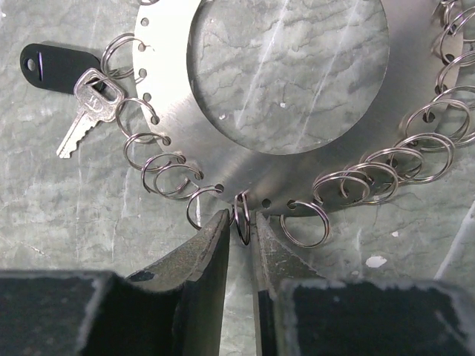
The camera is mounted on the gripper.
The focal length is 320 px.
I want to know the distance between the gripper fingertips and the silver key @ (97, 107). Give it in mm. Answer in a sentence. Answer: That's about 92 mm.
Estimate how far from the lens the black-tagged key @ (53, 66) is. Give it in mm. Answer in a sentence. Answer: I'd estimate 161 mm.
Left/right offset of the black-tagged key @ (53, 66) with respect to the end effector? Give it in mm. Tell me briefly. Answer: 96 mm to the left, more or less.
